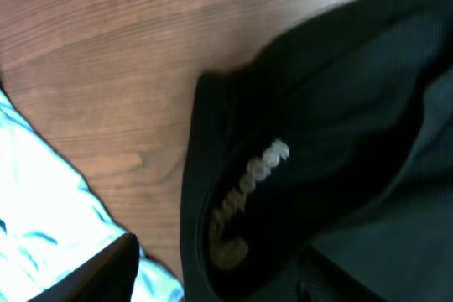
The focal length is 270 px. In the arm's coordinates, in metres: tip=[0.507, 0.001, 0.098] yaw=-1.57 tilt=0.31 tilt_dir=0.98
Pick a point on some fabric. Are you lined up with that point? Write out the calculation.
Fabric: pixel (30, 225)
Spot straight below the gripper: (248, 166)
Error right in the picture ~ -0.204 m
Error up in the picture ~ -0.082 m
Picture right, in the arm's axes = (cos(yaw), sin(yaw)) = (cos(-1.57), sin(-1.57)) = (0.001, -1.000)
Picture up, in the arm's axes = (-sin(yaw), cos(yaw)) = (1.000, 0.001)
Move = error right * picture right + error up * picture up = -0.204 * (0.001, -1.000) + (-0.082) * (1.000, 0.001) = (-0.082, 0.204) m
New position = tip + move = (0.507, 0.001) + (-0.082, 0.204) = (0.425, 0.205) m
Length of the move = sqrt((-0.082)**2 + 0.204**2) = 0.220 m
Lined up (within 0.02 m)? 0.220 >= 0.02, so no
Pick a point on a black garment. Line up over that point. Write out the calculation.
Black garment: pixel (358, 89)
Spot straight below the gripper: (248, 166)
Error right in the picture ~ 0.060 m
Error up in the picture ~ 0.051 m
Picture right, in the arm's axes = (cos(yaw), sin(yaw)) = (cos(-1.57), sin(-1.57)) = (0.001, -1.000)
Picture up, in the arm's axes = (-sin(yaw), cos(yaw)) = (1.000, 0.001)
Move = error right * picture right + error up * picture up = 0.060 * (0.001, -1.000) + 0.051 * (1.000, 0.001) = (0.051, -0.060) m
New position = tip + move = (0.507, 0.001) + (0.051, -0.060) = (0.558, -0.059) m
Length of the move = sqrt(0.051**2 + (-0.060)**2) = 0.079 m
Already lined up (within 0.02 m)? 0.079 >= 0.02, so no
